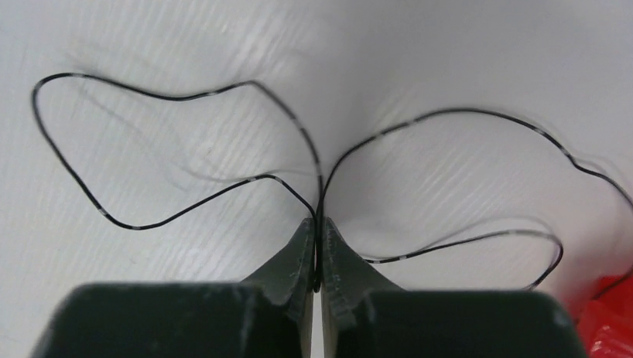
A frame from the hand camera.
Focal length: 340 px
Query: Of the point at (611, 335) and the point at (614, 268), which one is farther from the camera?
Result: the point at (614, 268)
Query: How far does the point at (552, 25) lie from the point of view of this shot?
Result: roughly 11.4 cm
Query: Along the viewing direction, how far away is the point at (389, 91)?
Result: roughly 12.6 cm
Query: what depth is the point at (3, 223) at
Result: roughly 16.0 cm
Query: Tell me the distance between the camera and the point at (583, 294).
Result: roughly 16.6 cm
